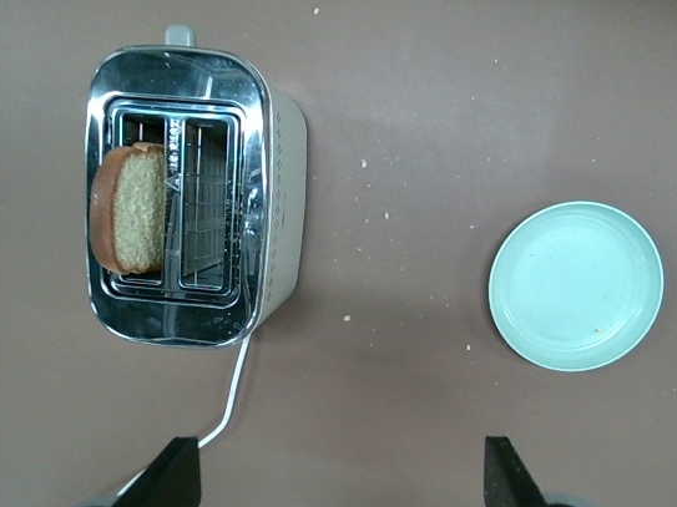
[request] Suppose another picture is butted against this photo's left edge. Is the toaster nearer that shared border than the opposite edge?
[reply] Yes.
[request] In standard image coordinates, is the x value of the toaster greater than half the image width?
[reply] No.
